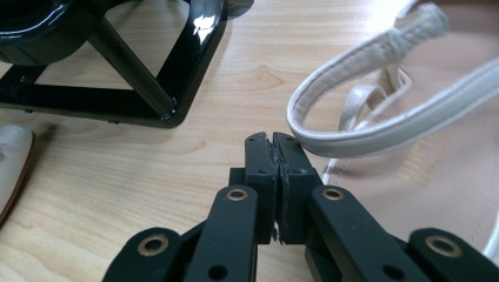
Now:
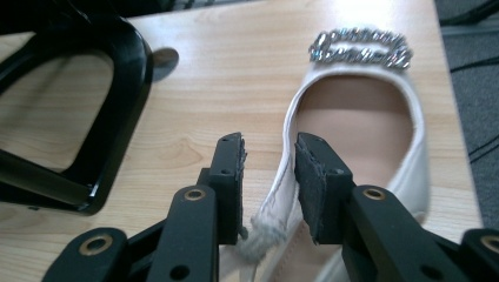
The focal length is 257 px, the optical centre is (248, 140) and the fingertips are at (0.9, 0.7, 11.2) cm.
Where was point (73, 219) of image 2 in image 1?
[153, 131]
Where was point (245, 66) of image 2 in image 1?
[325, 5]
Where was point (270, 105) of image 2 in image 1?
[353, 38]
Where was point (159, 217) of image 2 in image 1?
[241, 131]
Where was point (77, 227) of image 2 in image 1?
[157, 138]
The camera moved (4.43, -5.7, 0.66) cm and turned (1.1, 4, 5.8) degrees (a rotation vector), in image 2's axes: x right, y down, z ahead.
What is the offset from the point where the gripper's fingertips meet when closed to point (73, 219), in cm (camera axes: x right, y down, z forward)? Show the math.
In image 1: (153, 131)
Lens distortion: small
Without the rotation = (153, 131) rotated by (-1.1, -4, -5.8) degrees = (132, 147)
Disparity in y = 147 - 219 = -72 px
Pixels from centre = 147 - 140 = 7 px
Depth = (focal length * move down - pixels from centre * move ahead) / disparity = (257 * (-5.7) - 7 * 0.66) / (-72) = (-1464.9 - 4.62) / (-72) = -1469.52 / (-72) = 20.4 cm
Right of the camera ≈ -14.1 cm
Down from the camera ≈ 6.3 cm
From the fingertips = (right, down, depth) - fingertips = (-14.1, 6.3, 20.4) - (0.9, 0.7, 11.2) = (-15.0, 5.6, 9.2) cm
If I closed now, would that point be between the fingertips? no
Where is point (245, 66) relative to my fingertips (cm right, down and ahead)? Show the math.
In image 1: (325, 5)
Lens distortion: small
Without the rotation = (325, 5) rotated by (-1.1, -4, -5.8) degrees = (292, 7)
Disparity in y = 7 - 66 = -59 px
Pixels from centre = 7 - 140 = -133 px
Depth = (focal length * move down - pixels from centre * move ahead) / disparity = (257 * (-5.7) - (-133) * 0.66) / (-59) = (-1464.9 - (-87.78)) / (-59) = -1377.12 / (-59) = 23.3 cm
Right of the camera = (x - centre x) * depth / focal length = (245 - 248) * 23.3 / 257 = -0.3 cm
Down from the camera = (y - centre y) * depth / focal length = (66 - 140) * 23.3 / 257 = -6.7 cm
From the fingertips = (right, down, depth) - fingertips = (-0.3, -6.7, 23.3) - (0.9, 0.7, 11.2) = (-1.2, -7.4, 12.1) cm
If I closed now, would that point be between the fingertips? no
